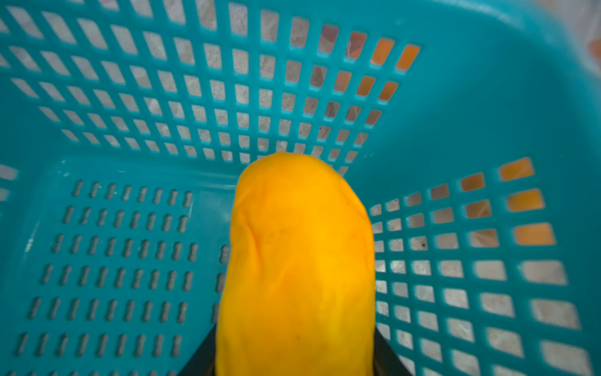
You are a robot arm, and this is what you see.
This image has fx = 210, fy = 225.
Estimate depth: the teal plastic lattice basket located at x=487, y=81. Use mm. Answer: 76
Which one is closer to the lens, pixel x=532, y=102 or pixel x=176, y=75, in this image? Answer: pixel x=532, y=102
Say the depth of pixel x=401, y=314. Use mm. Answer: 117
